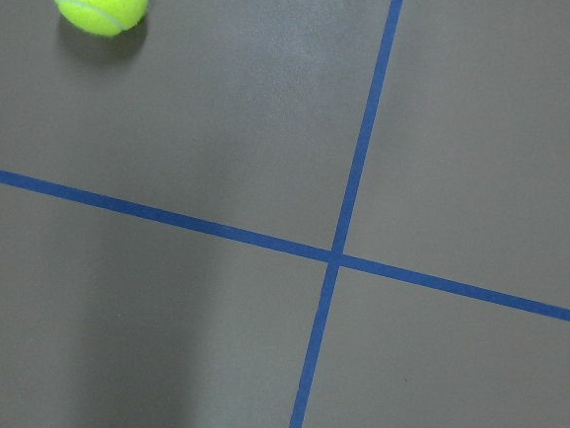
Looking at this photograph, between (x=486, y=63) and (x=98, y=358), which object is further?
(x=486, y=63)

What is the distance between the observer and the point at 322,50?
386 millimetres

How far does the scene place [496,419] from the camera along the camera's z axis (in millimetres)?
387

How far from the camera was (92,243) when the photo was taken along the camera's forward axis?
363 millimetres

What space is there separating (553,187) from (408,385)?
0.708 ft

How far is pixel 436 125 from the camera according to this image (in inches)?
15.48

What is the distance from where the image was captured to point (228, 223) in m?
0.373

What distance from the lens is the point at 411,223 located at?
1.271ft

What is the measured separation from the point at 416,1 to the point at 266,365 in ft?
1.104

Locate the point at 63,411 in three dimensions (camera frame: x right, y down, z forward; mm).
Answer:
(-170, 152, 356)

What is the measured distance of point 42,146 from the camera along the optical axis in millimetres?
362

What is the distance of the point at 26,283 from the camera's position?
0.357 meters

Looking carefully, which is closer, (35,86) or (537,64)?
(35,86)

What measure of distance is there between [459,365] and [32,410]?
343 mm

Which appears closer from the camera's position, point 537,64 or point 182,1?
point 182,1

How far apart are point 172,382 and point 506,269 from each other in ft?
0.969

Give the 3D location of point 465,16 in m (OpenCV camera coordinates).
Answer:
(0.161, -0.176, 0.400)

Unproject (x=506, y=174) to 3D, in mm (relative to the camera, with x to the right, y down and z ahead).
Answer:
(195, -35, 398)

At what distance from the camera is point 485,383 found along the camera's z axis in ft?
1.271

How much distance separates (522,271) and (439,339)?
3.75 inches

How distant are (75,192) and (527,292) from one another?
0.387 meters
